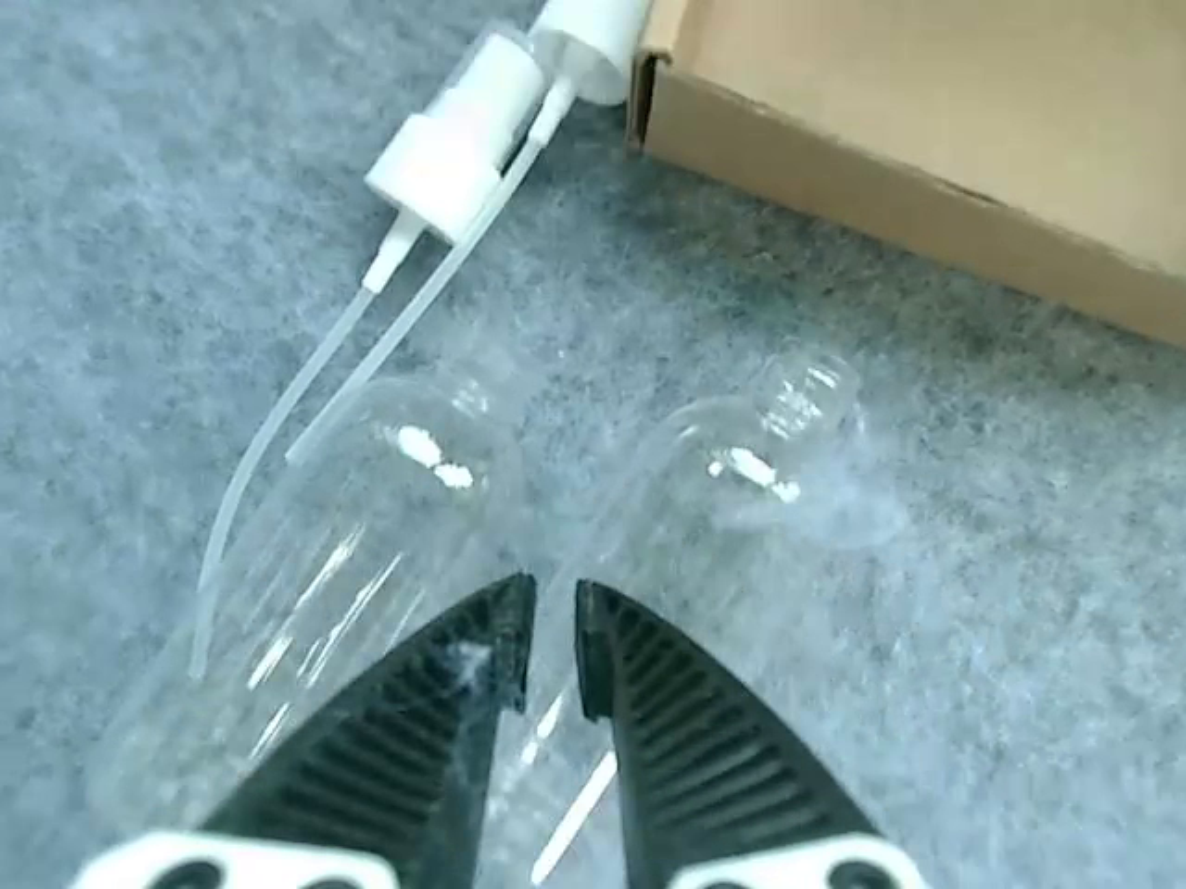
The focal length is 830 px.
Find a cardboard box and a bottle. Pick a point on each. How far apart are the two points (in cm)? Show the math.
Cardboard box: at (1003, 137), depth: about 18.0 cm
Bottle: at (390, 526), depth: about 18.0 cm
Difference across the image: about 15.6 cm
Depth difference = 18.0 - 18.0 = 0.0 cm
Straight-line distance = sqrt(difference across the image^2 + depth difference^2) = sqrt(15.6^2 + 0.0^2) = 15.6 cm
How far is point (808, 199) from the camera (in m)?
0.170
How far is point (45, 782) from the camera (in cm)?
18.0
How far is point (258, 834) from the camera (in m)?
0.077
